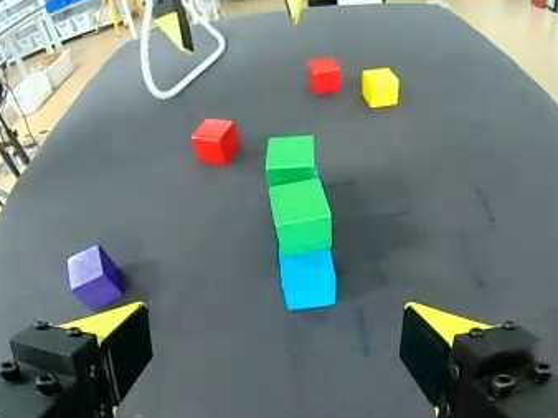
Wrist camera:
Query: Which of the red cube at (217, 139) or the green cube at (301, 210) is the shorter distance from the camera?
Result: The green cube, it seems.
